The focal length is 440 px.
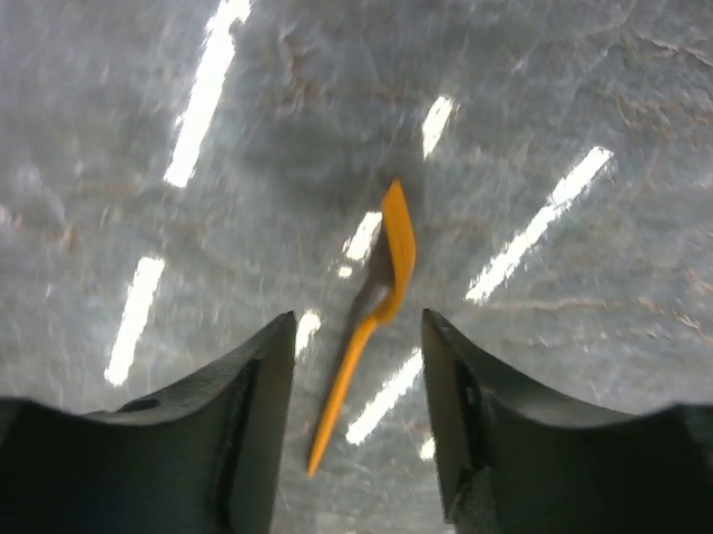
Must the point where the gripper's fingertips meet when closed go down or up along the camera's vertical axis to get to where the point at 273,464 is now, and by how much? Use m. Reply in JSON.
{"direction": "down", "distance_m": 0.033}

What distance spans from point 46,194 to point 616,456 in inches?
6.22

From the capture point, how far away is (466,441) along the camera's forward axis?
8.7 cm

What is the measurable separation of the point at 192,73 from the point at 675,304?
0.199 m

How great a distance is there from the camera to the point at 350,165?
0.134m

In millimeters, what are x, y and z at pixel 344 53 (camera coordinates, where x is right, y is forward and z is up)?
(-5, 115, 57)

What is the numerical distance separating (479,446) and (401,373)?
117mm

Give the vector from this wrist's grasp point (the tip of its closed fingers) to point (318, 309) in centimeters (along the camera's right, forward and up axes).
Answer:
(-1.6, 1.9, 0.3)

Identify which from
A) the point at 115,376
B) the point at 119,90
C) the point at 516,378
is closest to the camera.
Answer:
the point at 516,378

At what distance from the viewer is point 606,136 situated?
0.437ft

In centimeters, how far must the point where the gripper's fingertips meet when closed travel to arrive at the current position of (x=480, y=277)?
5.1

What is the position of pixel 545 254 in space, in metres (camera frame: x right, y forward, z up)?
(0.067, 0.159, 0.005)

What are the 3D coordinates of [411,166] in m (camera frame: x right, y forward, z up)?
(0.015, 0.135, 0.032)

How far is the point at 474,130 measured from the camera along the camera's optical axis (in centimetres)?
12.9

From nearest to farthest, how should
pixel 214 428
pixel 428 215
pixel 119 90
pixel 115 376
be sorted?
pixel 214 428, pixel 119 90, pixel 428 215, pixel 115 376

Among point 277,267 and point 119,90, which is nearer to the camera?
point 119,90

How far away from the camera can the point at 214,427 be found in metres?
0.068

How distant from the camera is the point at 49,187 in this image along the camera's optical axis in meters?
0.132

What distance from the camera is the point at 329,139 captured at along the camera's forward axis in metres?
0.129

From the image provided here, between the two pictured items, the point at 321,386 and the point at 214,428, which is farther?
the point at 321,386

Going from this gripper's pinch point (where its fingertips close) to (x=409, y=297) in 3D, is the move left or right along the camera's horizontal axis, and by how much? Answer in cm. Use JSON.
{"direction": "right", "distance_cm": 1.9}

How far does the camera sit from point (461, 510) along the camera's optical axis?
90 mm

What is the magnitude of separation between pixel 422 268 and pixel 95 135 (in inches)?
4.38

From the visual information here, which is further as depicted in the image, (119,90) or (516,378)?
(119,90)

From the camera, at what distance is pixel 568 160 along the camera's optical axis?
0.137m

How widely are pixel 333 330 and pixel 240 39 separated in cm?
10.8

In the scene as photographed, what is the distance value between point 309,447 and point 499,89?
0.189 metres
